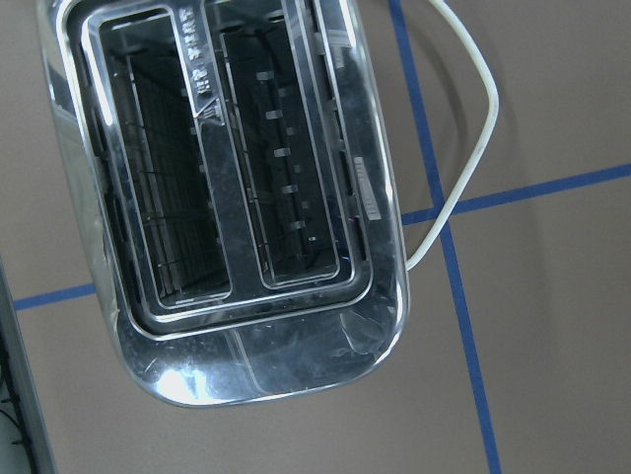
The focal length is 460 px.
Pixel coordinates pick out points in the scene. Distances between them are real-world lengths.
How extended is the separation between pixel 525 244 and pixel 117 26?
0.335 meters

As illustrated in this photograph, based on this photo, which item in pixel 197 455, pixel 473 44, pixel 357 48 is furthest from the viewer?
pixel 197 455

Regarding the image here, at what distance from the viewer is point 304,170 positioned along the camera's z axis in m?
0.309

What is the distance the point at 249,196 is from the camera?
0.227m

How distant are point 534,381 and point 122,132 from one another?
370 millimetres

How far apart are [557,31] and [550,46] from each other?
0.53 inches

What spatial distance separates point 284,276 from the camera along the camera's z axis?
0.243 meters

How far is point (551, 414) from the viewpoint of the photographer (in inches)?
15.39

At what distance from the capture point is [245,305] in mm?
218

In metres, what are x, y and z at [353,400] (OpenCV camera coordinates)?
(0.034, 0.142, 0.404)

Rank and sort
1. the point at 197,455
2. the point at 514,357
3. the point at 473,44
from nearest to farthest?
the point at 473,44
the point at 514,357
the point at 197,455

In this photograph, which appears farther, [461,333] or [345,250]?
[461,333]

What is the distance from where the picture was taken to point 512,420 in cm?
39.4

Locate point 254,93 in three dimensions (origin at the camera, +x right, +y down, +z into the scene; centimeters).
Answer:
(-3.9, -9.4, 29.4)

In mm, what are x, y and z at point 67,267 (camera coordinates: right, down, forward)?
(-226, 26, 416)

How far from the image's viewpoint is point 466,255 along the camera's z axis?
0.388 meters

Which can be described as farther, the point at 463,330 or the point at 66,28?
the point at 463,330

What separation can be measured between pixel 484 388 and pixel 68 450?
38.5 cm

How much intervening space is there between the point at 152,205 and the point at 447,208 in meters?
0.232

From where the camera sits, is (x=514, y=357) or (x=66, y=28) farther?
(x=514, y=357)

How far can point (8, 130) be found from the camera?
1.351ft

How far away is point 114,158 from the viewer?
0.737ft

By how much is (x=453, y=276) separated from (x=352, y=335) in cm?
20.0
